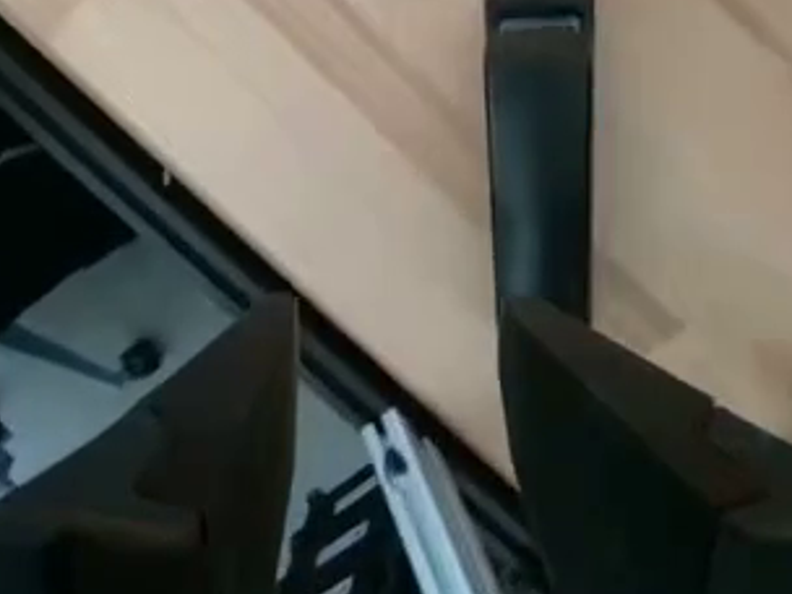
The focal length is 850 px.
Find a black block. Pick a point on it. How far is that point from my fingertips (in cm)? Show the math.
Where the fingertips would meet: at (418, 329), depth ≈ 10.9 cm
Black block: at (540, 183), depth ≈ 23.2 cm
Ahead = object depth - fingertip depth = 23.2 - 10.9 = 12.3 cm
Right of the fingertips ≈ 4.6 cm
Down from the fingertips ≈ -1.9 cm
Straight-line distance = √(ahead² + right² + down²) = √(12.3² + 4.6² + (-1.9)²) = 13.3 cm
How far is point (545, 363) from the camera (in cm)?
9.0
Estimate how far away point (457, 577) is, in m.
0.30
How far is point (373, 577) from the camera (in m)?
0.46
